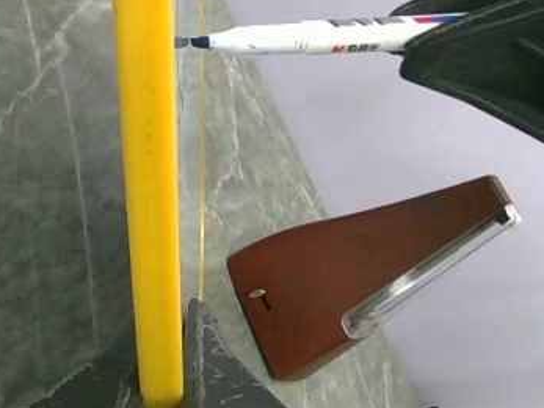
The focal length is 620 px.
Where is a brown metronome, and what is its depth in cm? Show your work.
Pixel: (315, 284)
Opposite edges: (250, 325), (506, 196)
Apparent size = √((506 - 250)² + (325 - 196)²) = 287 px
Actual size ≈ 20.0 cm
Distance from the camera = focal length · actual size / apparent size = 620 · 20.0 / 287 = 43.2 cm
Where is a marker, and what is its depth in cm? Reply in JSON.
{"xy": [359, 33], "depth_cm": 18.2}
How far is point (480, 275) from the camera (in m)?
0.690
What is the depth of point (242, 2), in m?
0.798
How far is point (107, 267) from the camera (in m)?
0.372
